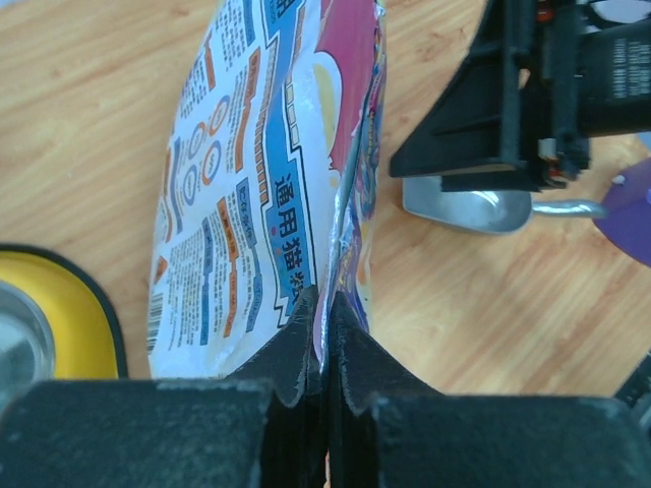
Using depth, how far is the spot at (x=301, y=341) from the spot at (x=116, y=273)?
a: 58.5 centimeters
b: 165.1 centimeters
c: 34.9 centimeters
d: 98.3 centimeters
c
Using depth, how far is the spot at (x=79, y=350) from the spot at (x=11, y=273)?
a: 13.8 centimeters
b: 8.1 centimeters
b
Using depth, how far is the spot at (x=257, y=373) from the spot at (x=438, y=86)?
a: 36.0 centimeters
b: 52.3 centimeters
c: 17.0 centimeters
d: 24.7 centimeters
b
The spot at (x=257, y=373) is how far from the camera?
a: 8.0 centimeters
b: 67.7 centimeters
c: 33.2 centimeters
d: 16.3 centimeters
a
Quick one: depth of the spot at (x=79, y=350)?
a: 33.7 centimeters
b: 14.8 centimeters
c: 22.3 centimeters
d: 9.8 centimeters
a
